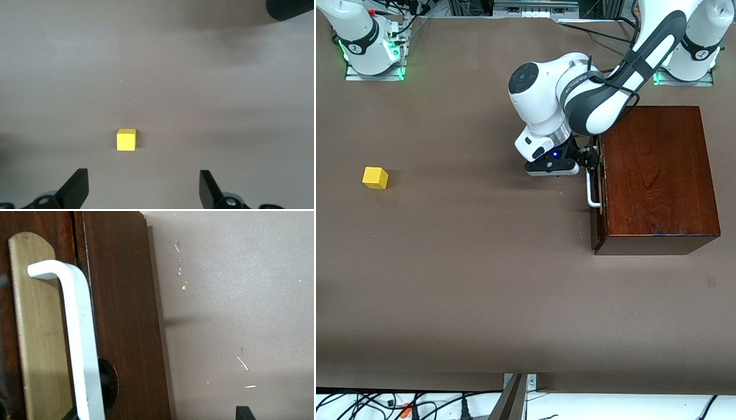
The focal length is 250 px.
> To center the gripper on the handle @ (x=82, y=347), go left or right?
left
> vertical distance from gripper axis to the handle @ (x=82, y=347) (tool frame)?
up: 5.0 cm
> Depth reading at the handle @ (x=82, y=347)?
12.8 cm
